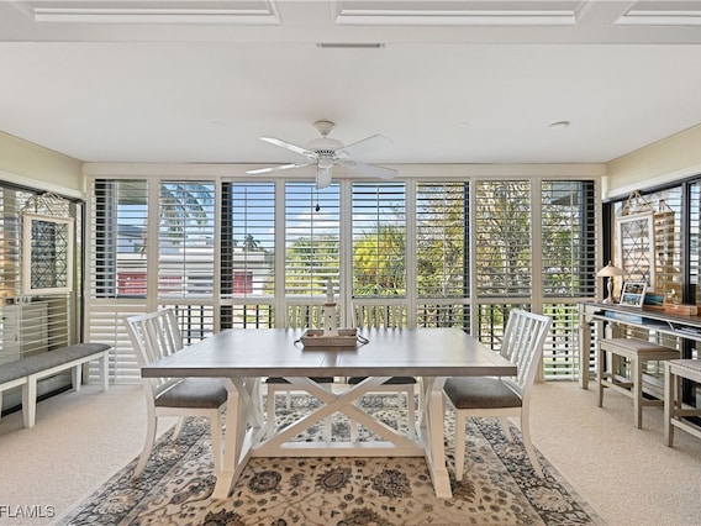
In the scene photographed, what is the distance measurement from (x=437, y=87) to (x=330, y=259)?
228 cm

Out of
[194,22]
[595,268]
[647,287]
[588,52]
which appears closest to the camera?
[194,22]

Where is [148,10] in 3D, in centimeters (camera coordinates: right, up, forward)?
(-78, 98, 152)

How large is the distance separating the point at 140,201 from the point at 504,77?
153 inches

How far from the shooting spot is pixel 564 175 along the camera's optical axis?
419 centimetres

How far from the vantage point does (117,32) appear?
1605 mm

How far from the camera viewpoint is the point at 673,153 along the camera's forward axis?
324 cm

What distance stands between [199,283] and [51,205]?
158 centimetres

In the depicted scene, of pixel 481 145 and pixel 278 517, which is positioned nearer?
pixel 278 517

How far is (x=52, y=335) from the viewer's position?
4.01m

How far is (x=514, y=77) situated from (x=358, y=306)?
2327mm

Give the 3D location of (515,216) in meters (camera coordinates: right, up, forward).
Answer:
(1.86, 0.52, 4.25)

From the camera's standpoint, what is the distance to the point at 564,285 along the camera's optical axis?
423cm

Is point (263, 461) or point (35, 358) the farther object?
point (35, 358)

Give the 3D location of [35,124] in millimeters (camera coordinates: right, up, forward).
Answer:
(-2504, 1106, 3153)

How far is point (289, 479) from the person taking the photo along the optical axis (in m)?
2.36

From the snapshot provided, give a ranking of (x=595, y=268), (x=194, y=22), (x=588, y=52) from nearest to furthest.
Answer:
(x=194, y=22) < (x=588, y=52) < (x=595, y=268)

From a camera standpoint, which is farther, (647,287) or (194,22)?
(647,287)

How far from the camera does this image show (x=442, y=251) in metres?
4.28

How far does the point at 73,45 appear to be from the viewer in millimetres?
1996

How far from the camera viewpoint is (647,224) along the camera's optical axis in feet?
11.7

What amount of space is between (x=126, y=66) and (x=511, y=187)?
12.2ft

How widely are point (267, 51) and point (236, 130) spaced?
4.27ft
